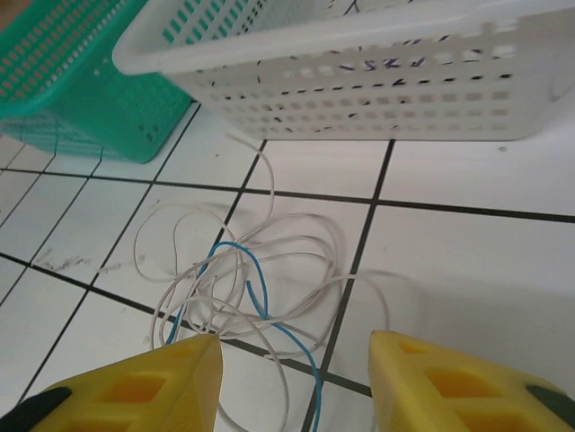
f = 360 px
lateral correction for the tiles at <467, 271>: 8.4 centimeters to the right
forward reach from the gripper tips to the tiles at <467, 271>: 7.3 centimeters
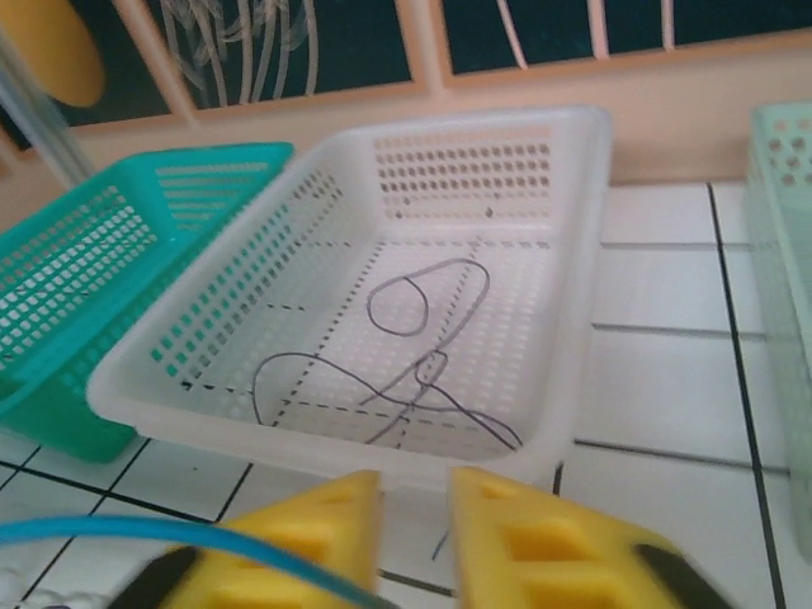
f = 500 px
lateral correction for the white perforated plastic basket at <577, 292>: 8.1 centimeters to the right
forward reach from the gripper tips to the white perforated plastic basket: 15.4 centimeters
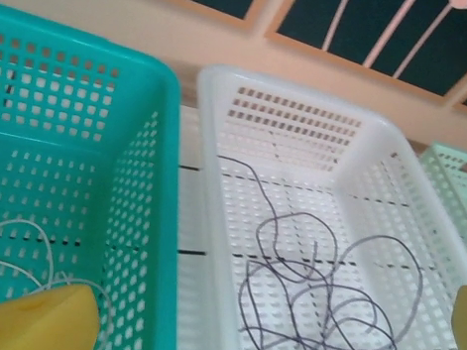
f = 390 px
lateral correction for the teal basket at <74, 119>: 17.8 centimeters to the left
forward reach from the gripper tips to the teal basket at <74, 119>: 26.1 centimeters
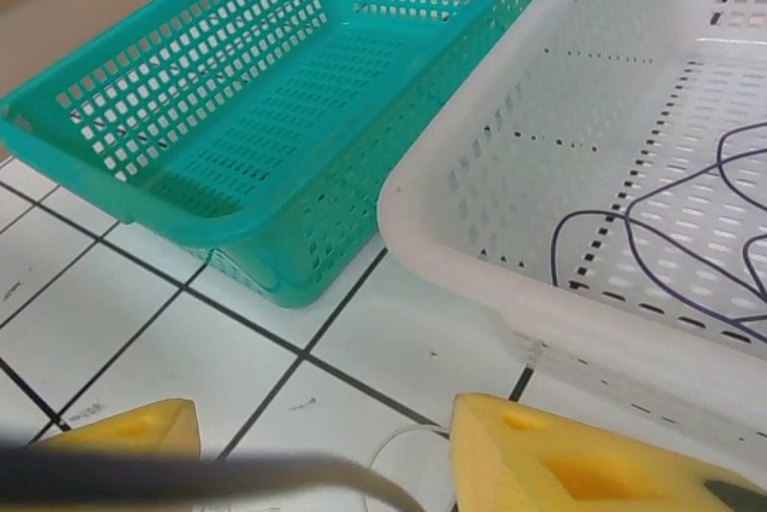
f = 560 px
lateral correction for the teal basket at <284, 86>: 2.7 centimeters to the left
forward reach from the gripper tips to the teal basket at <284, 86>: 41.7 centimeters
